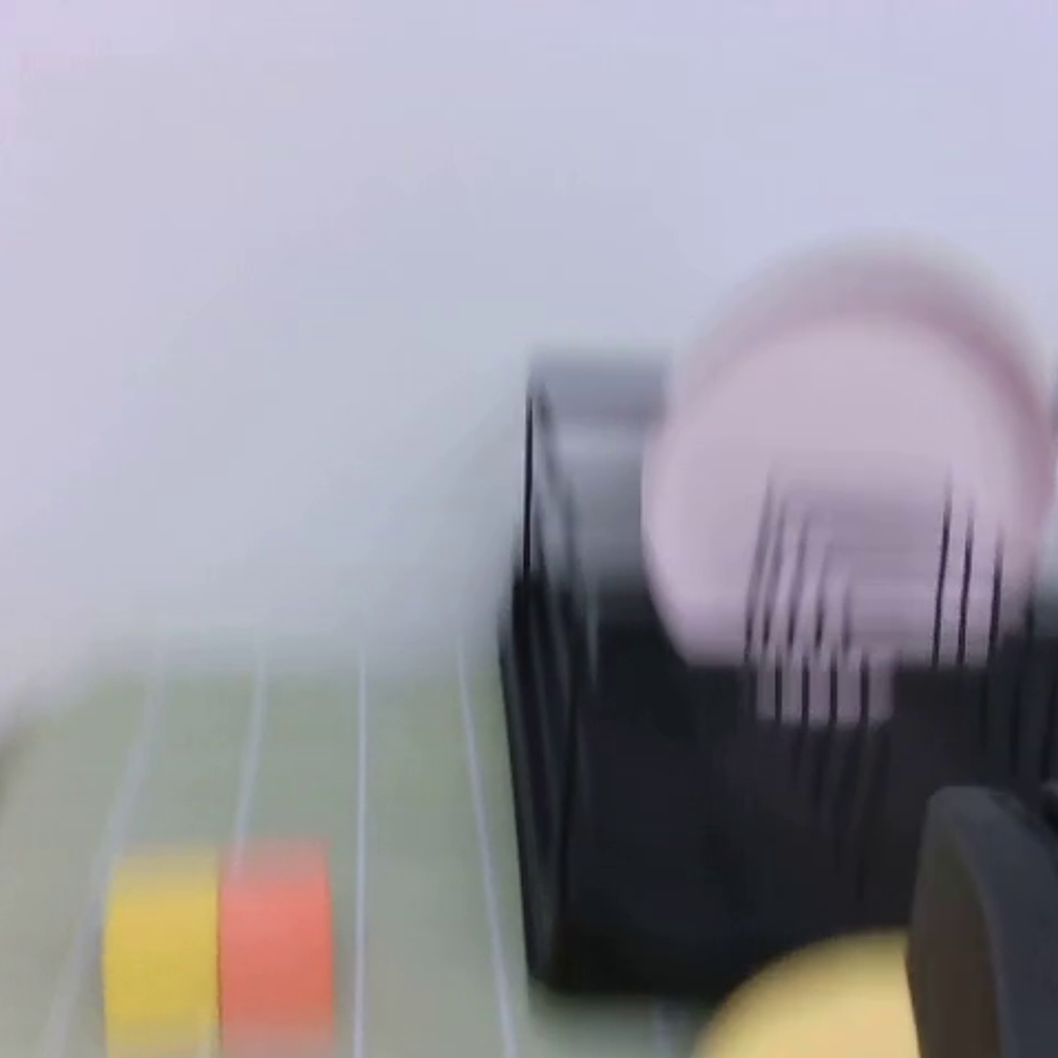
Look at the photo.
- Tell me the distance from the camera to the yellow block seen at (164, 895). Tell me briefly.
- Somewhere near 44.6 centimeters.
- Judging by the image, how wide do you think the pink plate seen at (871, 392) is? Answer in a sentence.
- My estimate is 18.5 centimeters.
